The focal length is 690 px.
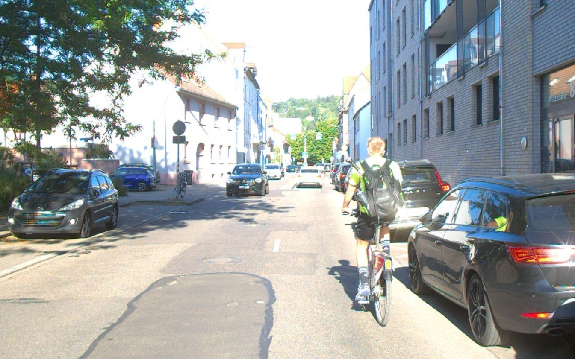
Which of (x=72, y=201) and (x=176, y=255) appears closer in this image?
(x=176, y=255)

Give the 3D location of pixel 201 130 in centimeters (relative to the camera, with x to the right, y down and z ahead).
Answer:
(-701, -381, 5610)

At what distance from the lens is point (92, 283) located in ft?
31.3

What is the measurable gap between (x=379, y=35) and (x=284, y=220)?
32.7 m

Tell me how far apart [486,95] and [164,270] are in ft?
41.3

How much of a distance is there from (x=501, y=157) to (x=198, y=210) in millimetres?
11303

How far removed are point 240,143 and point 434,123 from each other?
41.2 meters

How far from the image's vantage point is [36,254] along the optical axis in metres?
12.8

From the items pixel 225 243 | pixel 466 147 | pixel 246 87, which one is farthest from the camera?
pixel 246 87

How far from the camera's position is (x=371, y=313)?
732 cm

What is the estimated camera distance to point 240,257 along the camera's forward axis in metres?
11.8

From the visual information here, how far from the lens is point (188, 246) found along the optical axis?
1370 centimetres

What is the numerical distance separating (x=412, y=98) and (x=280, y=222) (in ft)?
58.8

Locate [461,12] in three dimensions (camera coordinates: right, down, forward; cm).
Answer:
(577, -528, 2259)

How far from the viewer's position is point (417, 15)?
32508 mm

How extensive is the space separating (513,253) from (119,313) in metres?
4.21

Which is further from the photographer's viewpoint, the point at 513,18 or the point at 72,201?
the point at 513,18

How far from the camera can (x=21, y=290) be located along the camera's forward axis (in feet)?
30.4

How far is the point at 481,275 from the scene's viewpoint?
6.36 m

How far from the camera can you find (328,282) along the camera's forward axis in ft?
31.0

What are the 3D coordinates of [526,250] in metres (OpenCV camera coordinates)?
(1.93, 0.55, 5.56)

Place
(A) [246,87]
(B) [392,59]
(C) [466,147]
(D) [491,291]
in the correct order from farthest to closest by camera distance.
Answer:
(A) [246,87] > (B) [392,59] > (C) [466,147] > (D) [491,291]

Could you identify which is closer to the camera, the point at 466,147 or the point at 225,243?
the point at 225,243
